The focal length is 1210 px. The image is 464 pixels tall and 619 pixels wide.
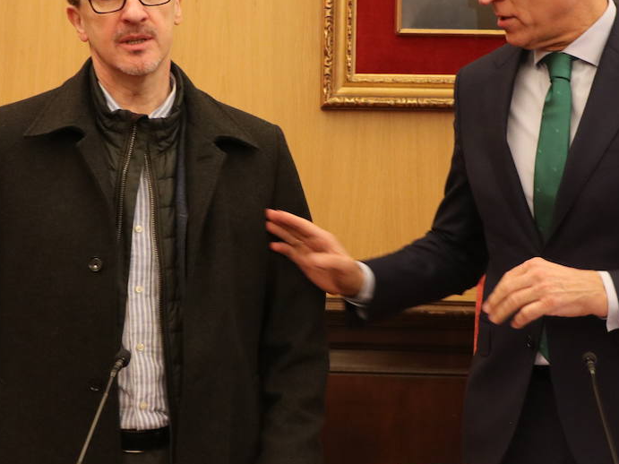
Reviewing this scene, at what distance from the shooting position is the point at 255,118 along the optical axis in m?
2.20

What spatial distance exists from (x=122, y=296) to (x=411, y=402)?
107cm

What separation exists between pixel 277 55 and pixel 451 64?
1.42 ft

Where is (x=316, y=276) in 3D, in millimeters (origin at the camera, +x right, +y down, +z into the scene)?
(12, 77, 2124)

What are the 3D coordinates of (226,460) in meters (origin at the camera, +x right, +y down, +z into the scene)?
(-0.14, 0.37, 2.00)

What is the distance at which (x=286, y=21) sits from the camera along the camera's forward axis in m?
3.00

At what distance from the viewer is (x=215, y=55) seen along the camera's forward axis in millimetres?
3021

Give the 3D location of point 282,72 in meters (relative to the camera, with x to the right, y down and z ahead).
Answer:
(-0.07, -0.40, 3.02)

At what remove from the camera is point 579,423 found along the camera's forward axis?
1958mm

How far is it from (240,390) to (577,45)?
83cm

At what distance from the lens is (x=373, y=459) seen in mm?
2901

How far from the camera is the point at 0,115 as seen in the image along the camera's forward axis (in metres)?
2.11

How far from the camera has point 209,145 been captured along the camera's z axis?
2094 millimetres

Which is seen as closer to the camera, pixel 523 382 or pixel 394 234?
pixel 523 382

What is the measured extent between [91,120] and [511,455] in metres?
0.91

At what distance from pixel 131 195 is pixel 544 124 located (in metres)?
0.71

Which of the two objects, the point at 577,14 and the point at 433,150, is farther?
the point at 433,150

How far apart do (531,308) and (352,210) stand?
49.1 inches

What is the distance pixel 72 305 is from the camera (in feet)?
6.62

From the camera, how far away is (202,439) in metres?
1.98

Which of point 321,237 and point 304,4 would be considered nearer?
point 321,237
